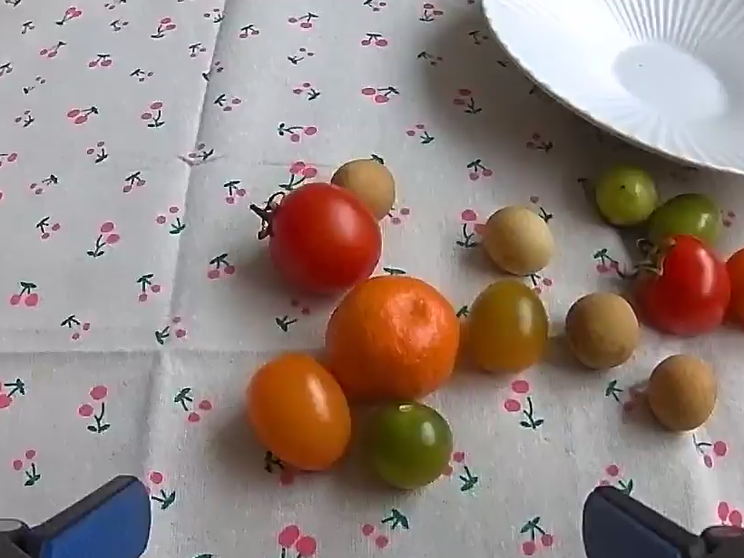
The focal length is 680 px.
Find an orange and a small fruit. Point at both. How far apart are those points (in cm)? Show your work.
Orange: at (395, 331), depth ≈ 20.5 cm
Small fruit: at (602, 323), depth ≈ 22.1 cm
Difference across the image ≈ 7.2 cm
Depth difference = 22.1 - 20.5 = 1.6 cm
Distance = sqrt(difference across the image^2 + depth difference^2) = sqrt(7.2^2 + 1.6^2) = 7.4 cm
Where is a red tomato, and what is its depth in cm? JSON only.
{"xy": [682, 295], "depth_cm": 22.9}
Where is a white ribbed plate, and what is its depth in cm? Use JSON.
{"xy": [651, 36], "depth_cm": 33.3}
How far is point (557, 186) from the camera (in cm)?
27.7
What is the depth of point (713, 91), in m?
0.314
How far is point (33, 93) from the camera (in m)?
0.322
